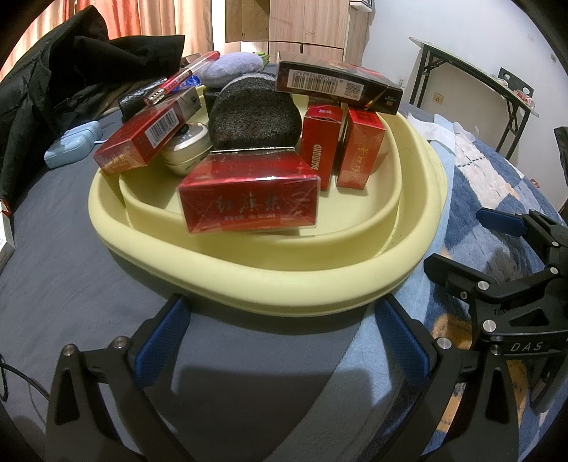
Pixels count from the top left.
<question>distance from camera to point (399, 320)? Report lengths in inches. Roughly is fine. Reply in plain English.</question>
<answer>The z-distance from the camera to point (399, 320) is 3 inches.</answer>
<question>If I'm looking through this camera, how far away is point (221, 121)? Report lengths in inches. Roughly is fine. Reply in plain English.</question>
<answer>Measured from the camera, point (221, 121) is 5 inches away.</answer>
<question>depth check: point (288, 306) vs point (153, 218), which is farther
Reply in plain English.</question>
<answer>In this photo, of point (288, 306) and point (153, 218), the more distant one is point (153, 218).</answer>
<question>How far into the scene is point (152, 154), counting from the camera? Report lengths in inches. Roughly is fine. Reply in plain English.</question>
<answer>The distance between the lens and point (152, 154) is 5 inches.</answer>
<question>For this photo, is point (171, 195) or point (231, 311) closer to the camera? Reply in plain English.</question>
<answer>Of point (171, 195) and point (231, 311), the lower depth value goes to point (231, 311).</answer>
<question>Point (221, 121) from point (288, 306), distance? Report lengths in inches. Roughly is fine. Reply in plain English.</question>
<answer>The Euclidean distance from point (221, 121) to point (288, 306) measures 5 inches.</answer>
